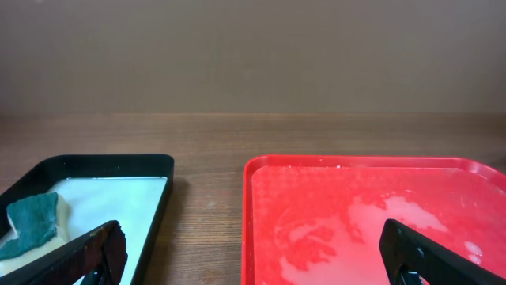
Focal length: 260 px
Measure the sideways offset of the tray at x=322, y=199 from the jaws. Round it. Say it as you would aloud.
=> Right: ten centimetres
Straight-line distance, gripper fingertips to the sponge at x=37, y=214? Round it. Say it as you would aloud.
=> Thirty-one centimetres
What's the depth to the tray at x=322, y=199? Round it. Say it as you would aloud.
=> Thirty-six centimetres
